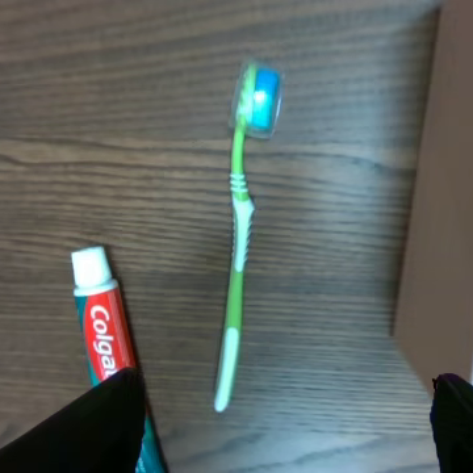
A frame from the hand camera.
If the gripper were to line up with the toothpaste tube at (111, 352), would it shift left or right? Left.
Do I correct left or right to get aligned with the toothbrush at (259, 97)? Left.
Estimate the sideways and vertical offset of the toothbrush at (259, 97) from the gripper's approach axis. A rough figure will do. Left 0.02m; up 0.04m.
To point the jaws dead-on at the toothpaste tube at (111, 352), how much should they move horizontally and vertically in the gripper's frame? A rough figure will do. Left 0.09m; down 0.08m.
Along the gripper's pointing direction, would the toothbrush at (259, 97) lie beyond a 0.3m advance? No.
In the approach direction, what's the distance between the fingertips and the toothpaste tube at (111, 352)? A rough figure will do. 0.10m.
